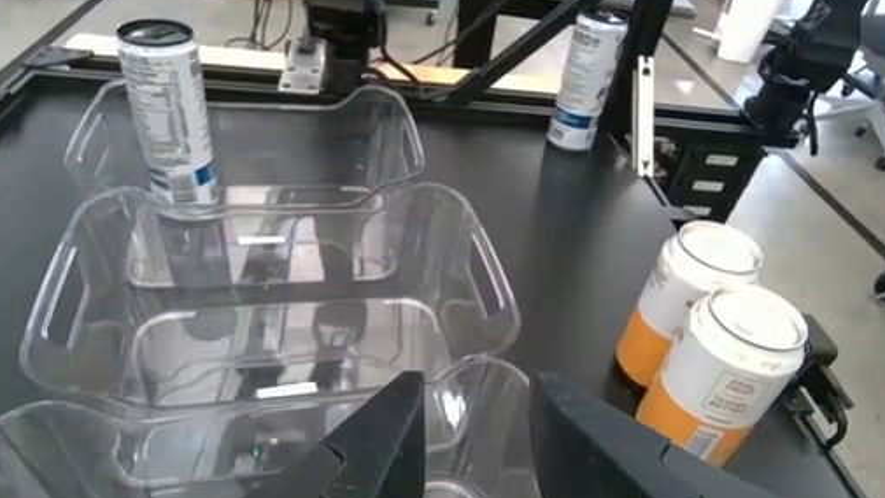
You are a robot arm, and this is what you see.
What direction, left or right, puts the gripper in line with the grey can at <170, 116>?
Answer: left
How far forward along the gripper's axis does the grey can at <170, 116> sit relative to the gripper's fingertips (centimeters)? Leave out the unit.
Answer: 36.1
